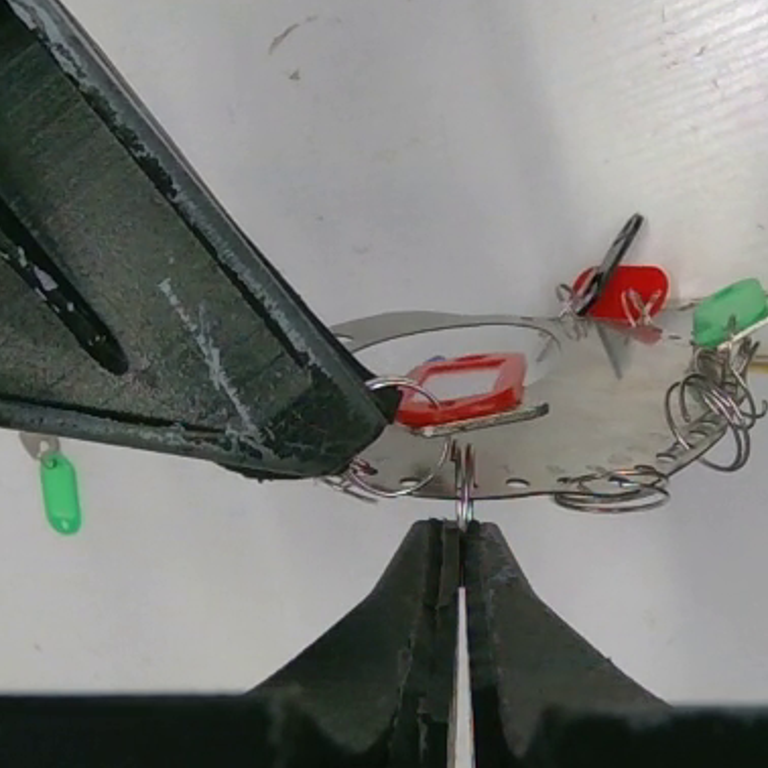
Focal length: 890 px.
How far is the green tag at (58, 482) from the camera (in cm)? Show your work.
True size ≈ 4.6 cm
Edges: (55, 454), (65, 533)
Apparent size = √((65 - 55)² + (533 - 454)²) = 80 px
Depth = focal length · true size / apparent size = 890 · 4.6 / 80 = 51.2 cm
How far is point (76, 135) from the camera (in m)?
0.117
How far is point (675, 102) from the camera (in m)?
0.328
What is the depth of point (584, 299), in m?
0.353
